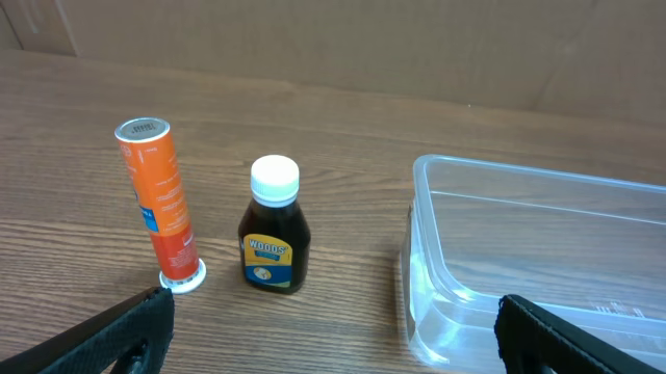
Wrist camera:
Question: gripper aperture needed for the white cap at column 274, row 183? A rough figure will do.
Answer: A grasp on the white cap at column 274, row 183 requires a jaw opening of about 3 centimeters.

